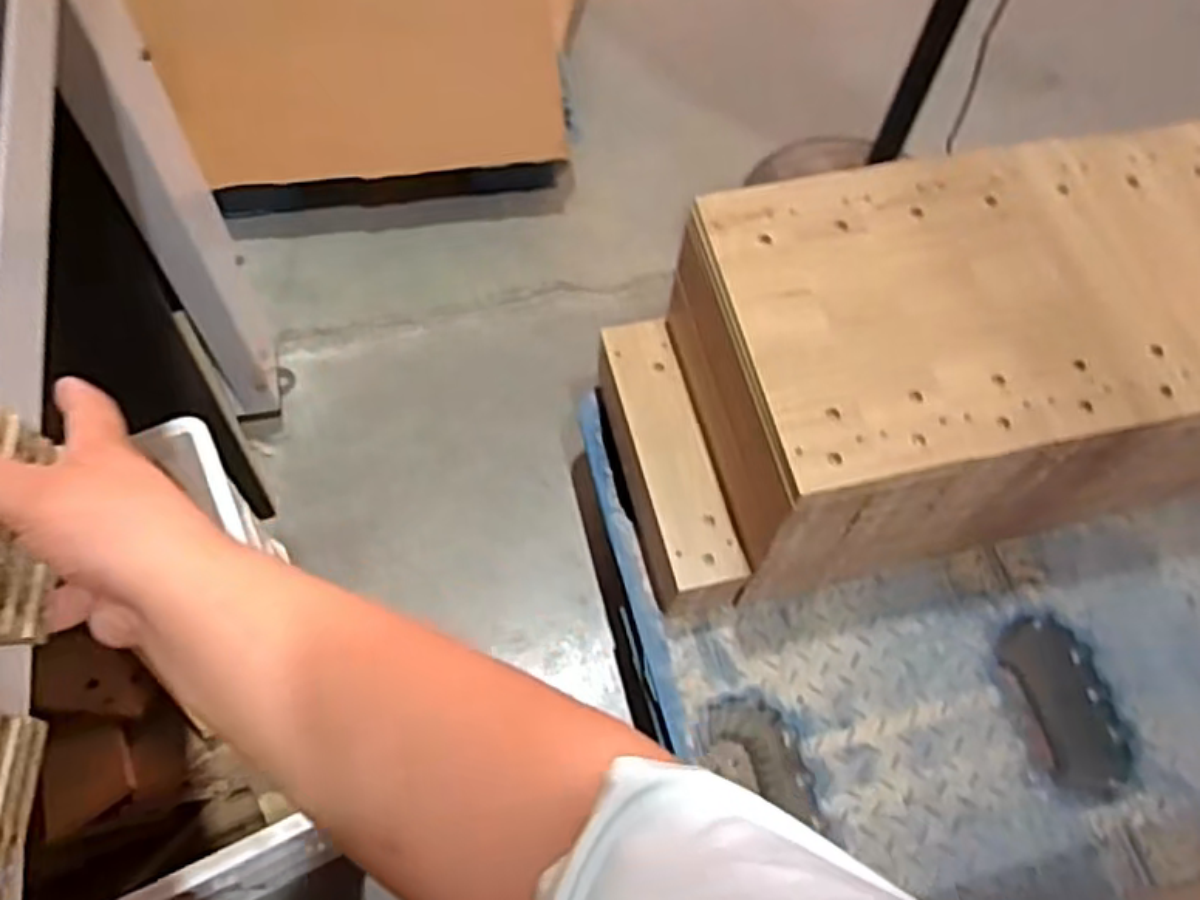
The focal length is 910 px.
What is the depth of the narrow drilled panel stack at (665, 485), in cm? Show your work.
Opposite edges: (623, 324), (709, 610)
Real size: about 39.5 cm
Size in the image = sqrt((709 - 623)^2 + (610 - 324)^2) = 299 px
Depth = focal length * real size / size in the image = 910 * 39.5 / 299 = 120.2 cm
